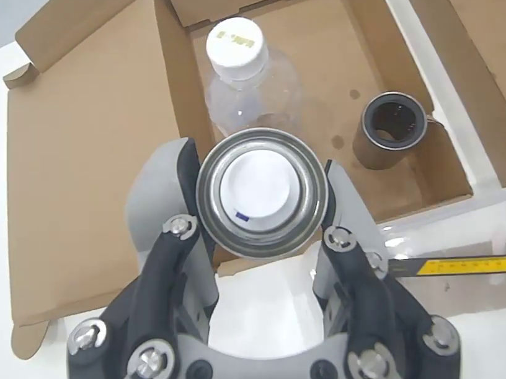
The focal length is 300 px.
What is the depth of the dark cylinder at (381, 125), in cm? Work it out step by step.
True size ≈ 4.8 cm
Opposite edges: (365, 107), (406, 151)
Apparent size = √((406 - 365)² + (151 - 107)²) = 60 px
Distance from the camera = focal length × true size / apparent size = 300 × 4.8 / 60 = 24.0 cm
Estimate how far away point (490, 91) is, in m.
0.25
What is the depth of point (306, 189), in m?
0.11
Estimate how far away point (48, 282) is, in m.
0.31
